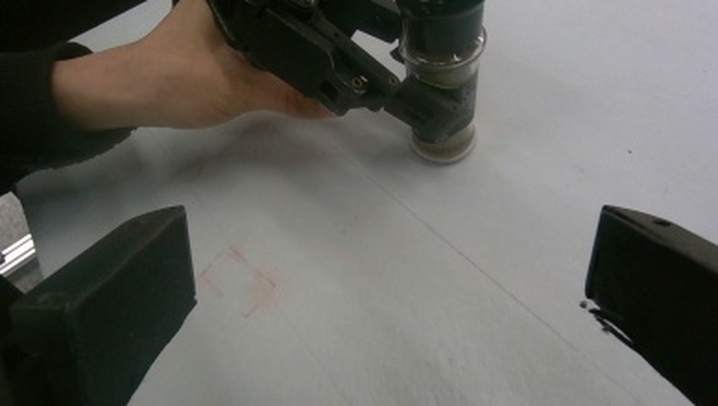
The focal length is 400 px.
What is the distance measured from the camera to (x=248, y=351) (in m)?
0.207

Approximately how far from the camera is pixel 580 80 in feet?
0.887

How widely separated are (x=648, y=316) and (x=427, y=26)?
0.460 ft

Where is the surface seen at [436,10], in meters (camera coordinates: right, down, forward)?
(0.032, -0.080, 0.166)

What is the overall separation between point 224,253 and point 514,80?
0.227 meters

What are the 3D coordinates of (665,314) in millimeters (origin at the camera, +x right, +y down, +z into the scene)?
(56, 20, 74)

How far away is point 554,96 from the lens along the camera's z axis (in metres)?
0.266

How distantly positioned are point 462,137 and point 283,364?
6.23 inches

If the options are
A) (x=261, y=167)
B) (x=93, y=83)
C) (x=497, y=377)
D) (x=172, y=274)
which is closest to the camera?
(x=172, y=274)

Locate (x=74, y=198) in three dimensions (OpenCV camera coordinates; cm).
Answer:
(-20.9, -0.3, 28.9)

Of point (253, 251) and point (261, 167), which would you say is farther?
point (261, 167)

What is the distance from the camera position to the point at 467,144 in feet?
0.803

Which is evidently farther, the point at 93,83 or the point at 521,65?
the point at 521,65

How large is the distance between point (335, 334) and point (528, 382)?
0.300 ft

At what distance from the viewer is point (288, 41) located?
16.9 cm

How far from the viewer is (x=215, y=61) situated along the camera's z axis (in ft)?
0.654

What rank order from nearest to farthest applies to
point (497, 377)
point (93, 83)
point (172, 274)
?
point (172, 274) < point (497, 377) < point (93, 83)

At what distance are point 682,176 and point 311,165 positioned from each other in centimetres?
21.4

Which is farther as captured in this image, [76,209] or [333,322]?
[76,209]

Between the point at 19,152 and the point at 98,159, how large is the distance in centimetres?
9.0

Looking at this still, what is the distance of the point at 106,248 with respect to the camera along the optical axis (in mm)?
71

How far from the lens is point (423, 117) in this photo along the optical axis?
0.656ft

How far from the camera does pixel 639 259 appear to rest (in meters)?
0.079
